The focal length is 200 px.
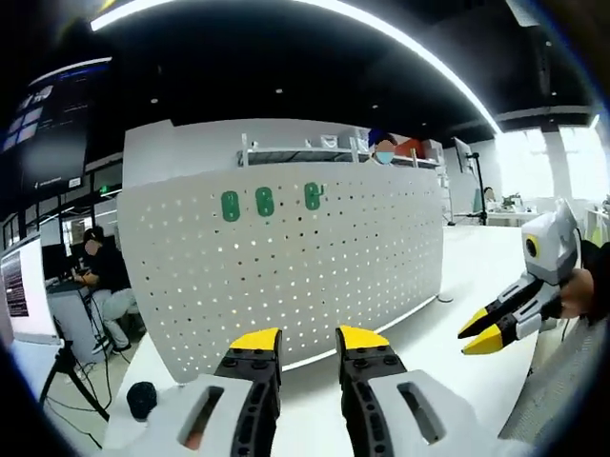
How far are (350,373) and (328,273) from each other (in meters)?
0.283

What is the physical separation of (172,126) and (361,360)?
3256mm

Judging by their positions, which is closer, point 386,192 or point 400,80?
point 386,192

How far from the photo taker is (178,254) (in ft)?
0.821

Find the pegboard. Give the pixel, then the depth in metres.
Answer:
(286, 267), 0.314 metres

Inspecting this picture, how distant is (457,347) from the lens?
26.8cm

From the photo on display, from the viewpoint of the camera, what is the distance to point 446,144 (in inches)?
160.09

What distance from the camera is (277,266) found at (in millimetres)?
309

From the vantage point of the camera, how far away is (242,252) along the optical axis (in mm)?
287

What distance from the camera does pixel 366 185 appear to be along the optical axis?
362 millimetres

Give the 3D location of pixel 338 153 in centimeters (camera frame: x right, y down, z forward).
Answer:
(45.9, -115.0, 268.9)

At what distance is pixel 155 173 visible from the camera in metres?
2.054

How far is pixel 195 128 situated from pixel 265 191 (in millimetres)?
2919

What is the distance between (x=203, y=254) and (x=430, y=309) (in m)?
0.541

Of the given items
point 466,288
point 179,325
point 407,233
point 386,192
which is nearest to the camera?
point 179,325

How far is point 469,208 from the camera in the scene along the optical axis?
366.4 cm

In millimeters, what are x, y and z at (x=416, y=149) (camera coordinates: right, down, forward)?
(2600, -2034, 3975)

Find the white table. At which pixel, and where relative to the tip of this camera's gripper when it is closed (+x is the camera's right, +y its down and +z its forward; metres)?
(418,333), offset (0.254, 0.172, 0.237)
